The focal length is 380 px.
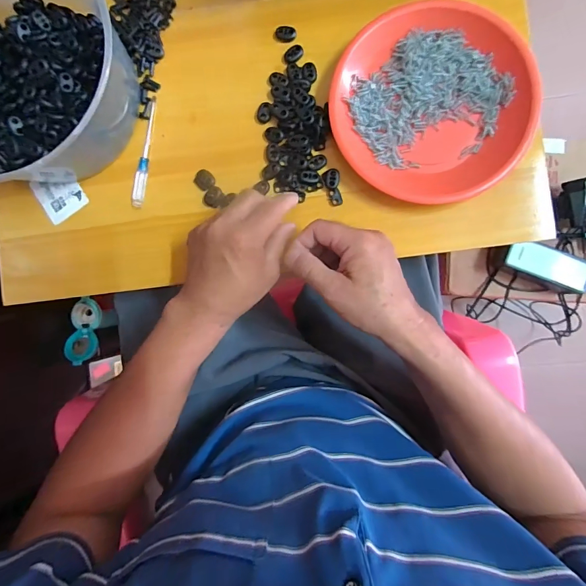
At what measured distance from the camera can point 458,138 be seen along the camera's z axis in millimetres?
372

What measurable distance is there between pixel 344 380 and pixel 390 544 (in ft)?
0.736

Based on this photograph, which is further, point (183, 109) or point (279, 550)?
point (183, 109)

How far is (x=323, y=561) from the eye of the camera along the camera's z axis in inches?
9.34

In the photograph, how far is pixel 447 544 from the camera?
0.268 meters

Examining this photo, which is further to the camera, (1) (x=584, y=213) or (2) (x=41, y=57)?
(1) (x=584, y=213)

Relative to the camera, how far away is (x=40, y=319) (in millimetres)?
836

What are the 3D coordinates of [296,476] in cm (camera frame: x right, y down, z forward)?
(0.3, 14.8, 31.8)

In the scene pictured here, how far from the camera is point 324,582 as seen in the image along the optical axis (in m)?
0.227

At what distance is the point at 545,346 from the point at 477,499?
75.9cm

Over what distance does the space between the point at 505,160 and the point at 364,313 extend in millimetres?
211

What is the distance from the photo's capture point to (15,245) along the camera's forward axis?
0.430m

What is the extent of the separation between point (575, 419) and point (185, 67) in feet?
3.554

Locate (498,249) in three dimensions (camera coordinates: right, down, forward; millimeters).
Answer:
(344, -75, 621)

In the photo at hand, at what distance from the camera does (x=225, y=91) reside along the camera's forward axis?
16.00 inches

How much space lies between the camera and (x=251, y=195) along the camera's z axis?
1.142 feet

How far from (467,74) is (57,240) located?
1.541 ft

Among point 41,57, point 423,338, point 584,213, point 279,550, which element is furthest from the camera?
point 584,213

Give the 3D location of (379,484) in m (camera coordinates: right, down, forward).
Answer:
(0.070, 0.153, 0.314)

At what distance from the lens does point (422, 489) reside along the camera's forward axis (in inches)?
12.26

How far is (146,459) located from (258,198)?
26.1 cm

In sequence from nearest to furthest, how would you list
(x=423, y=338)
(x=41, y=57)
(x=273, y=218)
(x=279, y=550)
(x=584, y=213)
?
(x=279, y=550)
(x=423, y=338)
(x=273, y=218)
(x=41, y=57)
(x=584, y=213)

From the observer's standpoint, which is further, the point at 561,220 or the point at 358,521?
the point at 561,220
